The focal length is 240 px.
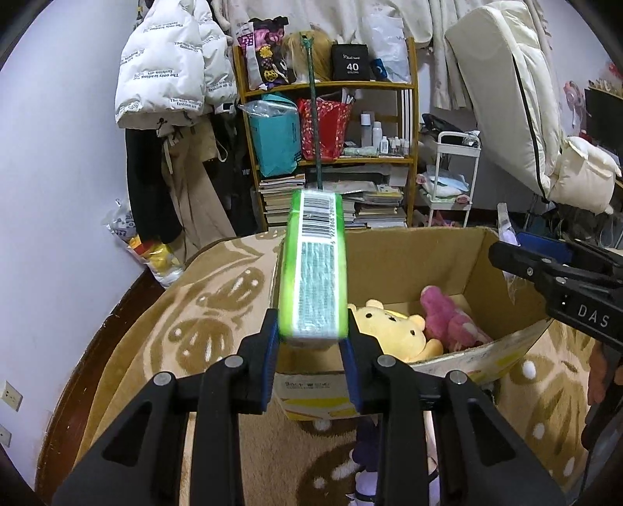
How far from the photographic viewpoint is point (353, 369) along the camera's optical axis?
0.256 feet

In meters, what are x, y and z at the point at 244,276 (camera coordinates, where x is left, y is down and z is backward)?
(0.103, 0.036, -0.380)

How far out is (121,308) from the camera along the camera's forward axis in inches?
32.97

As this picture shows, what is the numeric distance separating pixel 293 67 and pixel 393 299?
0.962 meters

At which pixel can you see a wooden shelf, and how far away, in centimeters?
(363, 160), 91.1 centimeters

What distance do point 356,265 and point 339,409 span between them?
0.147 meters

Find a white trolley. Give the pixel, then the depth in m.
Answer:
[452,175], 0.888 m

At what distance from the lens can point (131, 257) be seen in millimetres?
911

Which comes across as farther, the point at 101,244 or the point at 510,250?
the point at 101,244

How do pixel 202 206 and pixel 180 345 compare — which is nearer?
pixel 180 345

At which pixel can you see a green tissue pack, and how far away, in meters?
[314, 269], 0.100 meters

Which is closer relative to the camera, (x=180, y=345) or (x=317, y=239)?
(x=317, y=239)

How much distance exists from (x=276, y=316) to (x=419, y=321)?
0.184m

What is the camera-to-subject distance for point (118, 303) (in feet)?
2.740

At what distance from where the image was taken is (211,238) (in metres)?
1.017

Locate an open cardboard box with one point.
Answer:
(506, 350)

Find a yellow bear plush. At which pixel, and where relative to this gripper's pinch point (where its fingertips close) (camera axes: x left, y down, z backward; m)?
(393, 331), offset (-0.081, 0.038, -0.079)

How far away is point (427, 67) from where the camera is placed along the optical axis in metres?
0.823

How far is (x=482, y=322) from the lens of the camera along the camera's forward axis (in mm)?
236

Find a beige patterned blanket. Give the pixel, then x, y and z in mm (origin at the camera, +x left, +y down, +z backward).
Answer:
[218,304], at (133, 74, -335)

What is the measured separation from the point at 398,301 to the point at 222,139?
101.0 cm

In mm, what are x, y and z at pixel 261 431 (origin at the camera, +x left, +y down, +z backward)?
(44, 168, -179)

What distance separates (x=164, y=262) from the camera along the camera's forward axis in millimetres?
906
